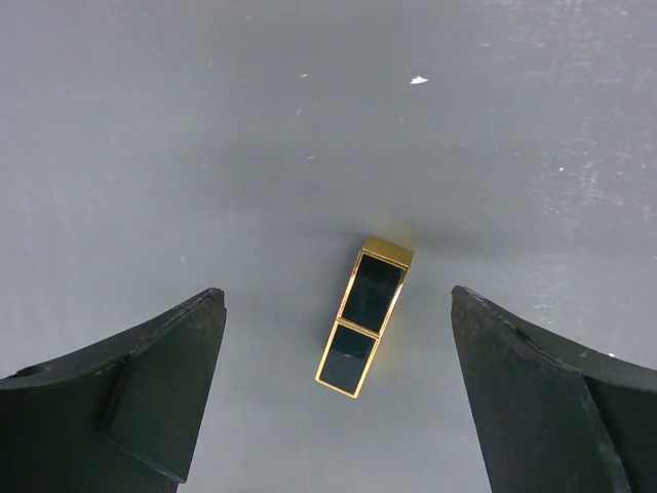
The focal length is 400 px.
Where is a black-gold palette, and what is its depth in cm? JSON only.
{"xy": [382, 266], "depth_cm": 17.5}
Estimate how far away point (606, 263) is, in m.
0.169
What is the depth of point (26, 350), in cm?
29.2
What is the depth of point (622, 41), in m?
0.148
